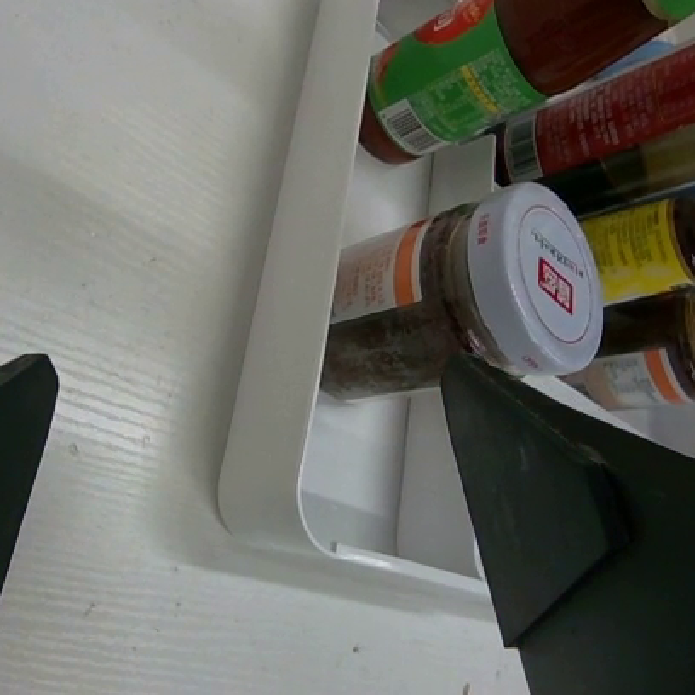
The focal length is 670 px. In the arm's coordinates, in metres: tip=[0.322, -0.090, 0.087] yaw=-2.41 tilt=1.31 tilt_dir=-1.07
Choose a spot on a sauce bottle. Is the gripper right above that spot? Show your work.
Sauce bottle: pixel (576, 5)
Where the gripper would land: (94, 413)
Gap right in the image ≈ 0.113 m
Gap up in the image ≈ 0.141 m
Image right, in the arm's axes = (cos(yaw), sin(yaw)) = (cos(-2.41), sin(-2.41)) = (-0.744, -0.668)
Image up, in the arm's axes = (-sin(yaw), cos(yaw)) = (0.668, -0.744)
Move = gap right · image right + gap up · image up = 0.113 · (-0.744, -0.668) + 0.141 · (0.668, -0.744) = (0.010, -0.180) m
Goal = tip + move = (0.322, -0.090) + (0.010, -0.180) = (0.332, -0.270) m
Length of the move = √(0.010² + (-0.180)²) = 0.180 m
Lined up (within 0.02 m)? 0.180 ≥ 0.02, so no
